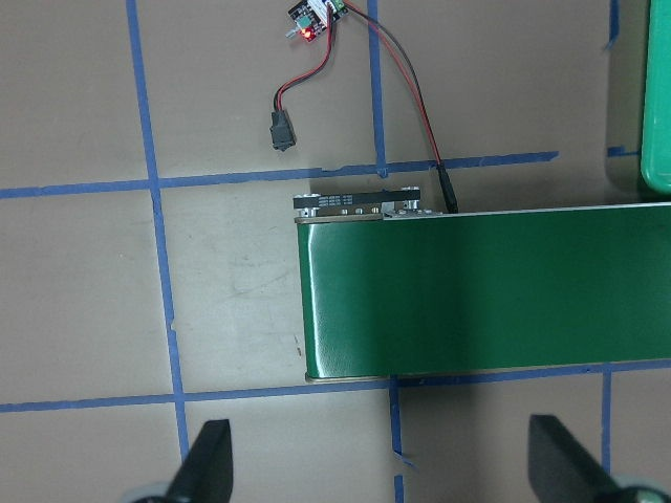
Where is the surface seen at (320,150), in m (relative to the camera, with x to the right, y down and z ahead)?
(-0.019, -0.107, 0.506)

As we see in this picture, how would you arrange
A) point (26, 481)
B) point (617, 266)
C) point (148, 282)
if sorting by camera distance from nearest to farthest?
point (617, 266) < point (148, 282) < point (26, 481)

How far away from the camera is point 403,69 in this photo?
49.5 centimetres

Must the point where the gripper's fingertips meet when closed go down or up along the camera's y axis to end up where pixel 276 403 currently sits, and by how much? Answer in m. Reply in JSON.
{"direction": "down", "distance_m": 0.112}

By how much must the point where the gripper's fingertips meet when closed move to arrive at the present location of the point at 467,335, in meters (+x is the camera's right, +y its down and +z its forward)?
(0.109, 0.020, 0.298)

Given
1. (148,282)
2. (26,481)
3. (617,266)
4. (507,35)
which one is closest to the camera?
(617,266)

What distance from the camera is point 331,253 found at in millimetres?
447

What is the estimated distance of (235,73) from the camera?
49.4cm

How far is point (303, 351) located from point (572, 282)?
28.3 cm

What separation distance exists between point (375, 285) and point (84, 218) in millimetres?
318

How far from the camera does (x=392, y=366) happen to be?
0.461 meters

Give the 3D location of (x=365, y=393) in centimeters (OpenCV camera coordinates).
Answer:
(3.0, 15.8, 54.7)

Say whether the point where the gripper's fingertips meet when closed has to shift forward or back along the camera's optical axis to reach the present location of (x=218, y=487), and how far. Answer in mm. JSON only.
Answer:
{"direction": "back", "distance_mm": 30}

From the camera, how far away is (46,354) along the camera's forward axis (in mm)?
537

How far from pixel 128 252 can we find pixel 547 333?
0.434 m

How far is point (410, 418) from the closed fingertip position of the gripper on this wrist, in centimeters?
41.8

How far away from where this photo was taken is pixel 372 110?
0.501 meters

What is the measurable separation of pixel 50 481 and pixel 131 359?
0.181 meters

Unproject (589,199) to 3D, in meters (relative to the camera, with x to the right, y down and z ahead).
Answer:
(0.267, -0.057, 0.517)

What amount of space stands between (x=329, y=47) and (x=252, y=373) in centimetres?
35.6

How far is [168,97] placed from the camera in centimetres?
49.7

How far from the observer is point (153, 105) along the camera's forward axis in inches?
19.60

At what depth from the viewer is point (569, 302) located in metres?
0.455

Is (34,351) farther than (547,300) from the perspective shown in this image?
Yes

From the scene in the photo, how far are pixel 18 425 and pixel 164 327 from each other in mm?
208

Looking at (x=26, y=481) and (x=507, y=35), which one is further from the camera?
(x=26, y=481)
